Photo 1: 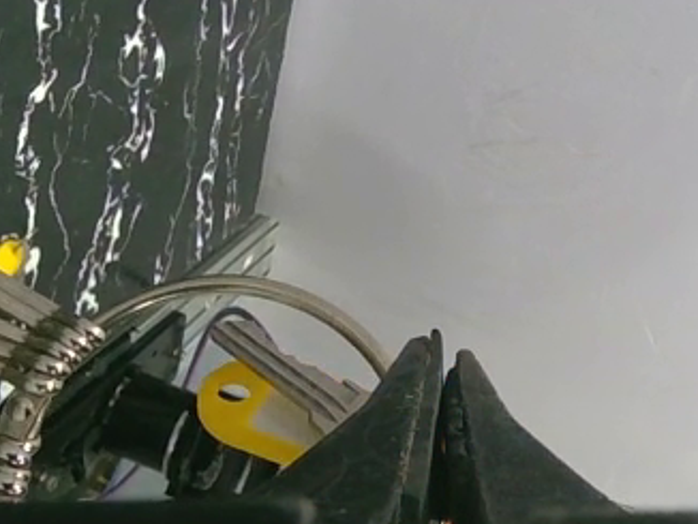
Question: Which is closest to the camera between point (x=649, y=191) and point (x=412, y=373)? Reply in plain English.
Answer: When point (x=649, y=191) and point (x=412, y=373) are compared by distance to the camera, the closer is point (x=412, y=373).

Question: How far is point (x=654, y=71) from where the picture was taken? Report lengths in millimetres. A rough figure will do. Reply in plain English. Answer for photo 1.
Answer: The camera is separated from point (x=654, y=71) by 674 mm.

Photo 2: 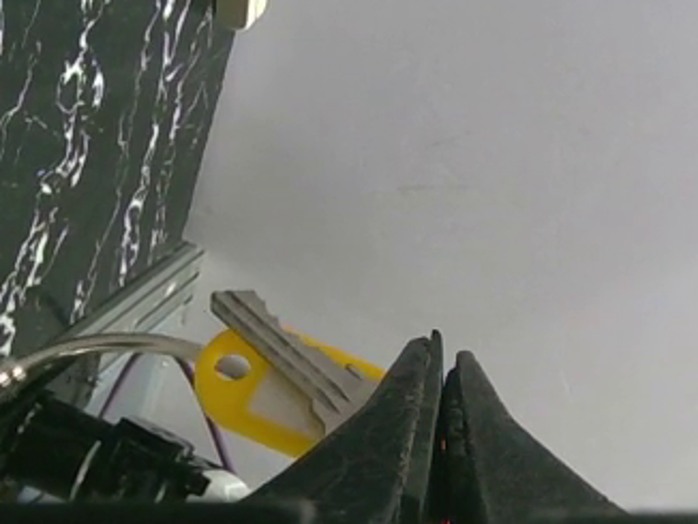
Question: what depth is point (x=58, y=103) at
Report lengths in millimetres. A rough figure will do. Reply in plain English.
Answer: In camera coordinates, point (x=58, y=103) has a depth of 506 mm.

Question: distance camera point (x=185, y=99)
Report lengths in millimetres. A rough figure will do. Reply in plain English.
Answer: Point (x=185, y=99) lies at roughly 686 mm from the camera.

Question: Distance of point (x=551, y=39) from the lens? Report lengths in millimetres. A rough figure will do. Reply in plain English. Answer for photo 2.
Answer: The distance between the lens and point (x=551, y=39) is 691 mm.

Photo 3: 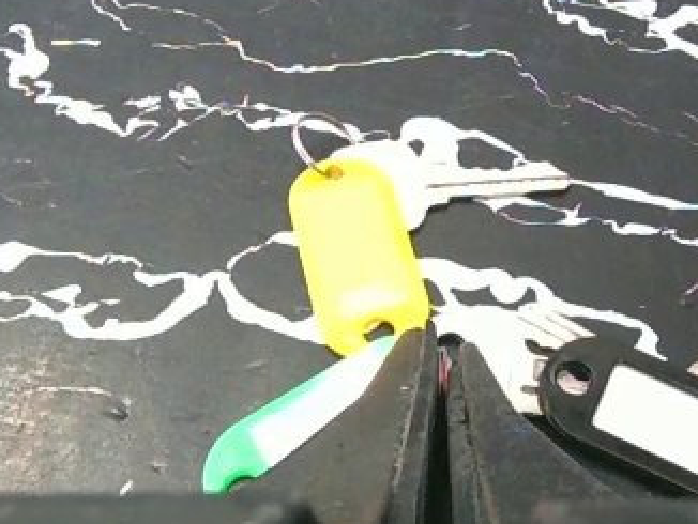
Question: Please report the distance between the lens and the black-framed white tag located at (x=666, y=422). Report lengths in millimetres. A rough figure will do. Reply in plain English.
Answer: The range from the camera to the black-framed white tag located at (x=666, y=422) is 147 mm.

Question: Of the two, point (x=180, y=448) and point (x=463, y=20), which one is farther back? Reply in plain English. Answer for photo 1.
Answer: Between point (x=180, y=448) and point (x=463, y=20), the greater distance from the camera belongs to point (x=463, y=20).

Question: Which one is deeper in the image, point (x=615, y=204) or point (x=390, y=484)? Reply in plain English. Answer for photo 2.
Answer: Measured from the camera, the farther of point (x=390, y=484) and point (x=615, y=204) is point (x=615, y=204).

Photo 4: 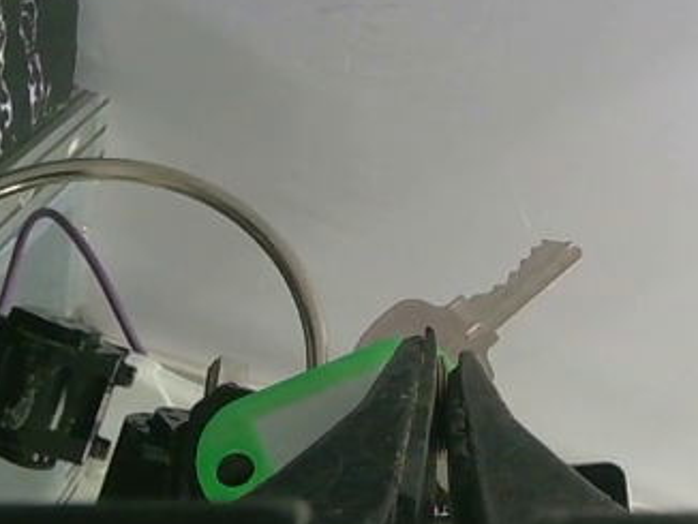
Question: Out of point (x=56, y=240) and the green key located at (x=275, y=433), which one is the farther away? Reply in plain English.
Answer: When point (x=56, y=240) and the green key located at (x=275, y=433) are compared by camera distance, the farther is point (x=56, y=240).

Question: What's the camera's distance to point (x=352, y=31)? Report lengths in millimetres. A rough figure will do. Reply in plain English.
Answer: The distance between the lens and point (x=352, y=31) is 673 mm.

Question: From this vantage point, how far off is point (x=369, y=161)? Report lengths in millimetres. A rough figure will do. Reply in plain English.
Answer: Point (x=369, y=161) has a depth from the camera of 739 mm.

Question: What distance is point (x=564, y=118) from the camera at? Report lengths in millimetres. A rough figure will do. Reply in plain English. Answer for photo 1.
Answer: The distance between the camera and point (x=564, y=118) comes out to 718 mm.

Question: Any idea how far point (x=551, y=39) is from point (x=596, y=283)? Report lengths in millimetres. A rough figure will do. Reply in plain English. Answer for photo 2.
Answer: distance from point (x=551, y=39) to point (x=596, y=283) is roughly 228 mm

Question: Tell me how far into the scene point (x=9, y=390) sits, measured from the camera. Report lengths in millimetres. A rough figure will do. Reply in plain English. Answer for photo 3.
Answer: In camera coordinates, point (x=9, y=390) has a depth of 159 mm.

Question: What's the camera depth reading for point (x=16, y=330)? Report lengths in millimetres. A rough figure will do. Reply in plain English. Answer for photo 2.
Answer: The camera depth at point (x=16, y=330) is 574 mm.

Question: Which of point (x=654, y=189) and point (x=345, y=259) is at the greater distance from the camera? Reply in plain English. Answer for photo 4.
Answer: Between point (x=654, y=189) and point (x=345, y=259), the more distant from the lens is point (x=345, y=259).

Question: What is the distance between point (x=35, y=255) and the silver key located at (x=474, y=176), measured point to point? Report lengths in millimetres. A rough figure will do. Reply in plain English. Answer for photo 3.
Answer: The distance from point (x=35, y=255) to the silver key located at (x=474, y=176) is 92 mm.

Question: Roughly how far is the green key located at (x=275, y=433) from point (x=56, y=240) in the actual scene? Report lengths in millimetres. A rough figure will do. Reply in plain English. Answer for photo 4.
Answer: The distance of the green key located at (x=275, y=433) from point (x=56, y=240) is about 666 mm.

